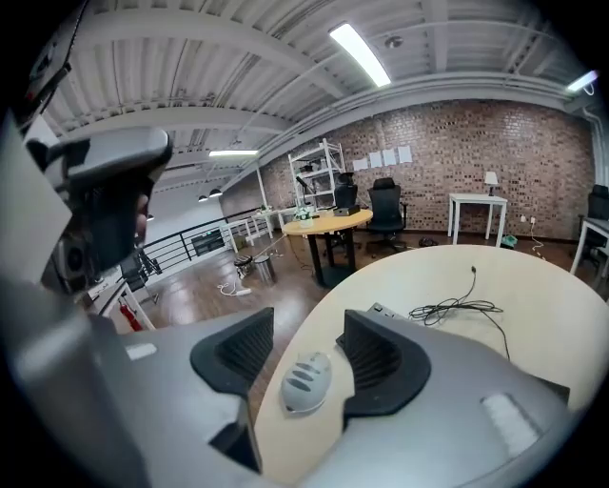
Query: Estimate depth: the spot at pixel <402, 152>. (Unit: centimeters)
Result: Depth: 204.6 centimeters.
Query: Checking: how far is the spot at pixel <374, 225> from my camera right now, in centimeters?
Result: 200.0 centimeters, roughly.
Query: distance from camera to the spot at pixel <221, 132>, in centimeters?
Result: Its depth is about 255.9 centimeters.
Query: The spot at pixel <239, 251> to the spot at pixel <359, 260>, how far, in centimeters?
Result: I get 304.9 centimeters.
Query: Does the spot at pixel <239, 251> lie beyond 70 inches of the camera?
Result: Yes.
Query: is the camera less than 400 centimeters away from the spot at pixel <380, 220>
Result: Yes.
